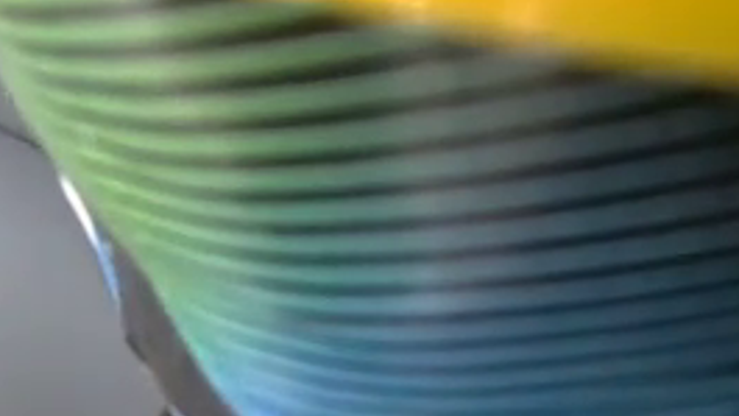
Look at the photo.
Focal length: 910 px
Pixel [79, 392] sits 27.7 centimetres from the camera.
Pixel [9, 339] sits 29.5 centimetres from the camera.
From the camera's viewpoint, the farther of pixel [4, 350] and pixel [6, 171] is pixel [6, 171].
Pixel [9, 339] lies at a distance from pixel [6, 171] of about 7.9 centimetres.
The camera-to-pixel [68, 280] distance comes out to 30.9 centimetres.
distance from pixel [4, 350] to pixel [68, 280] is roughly 3.1 centimetres
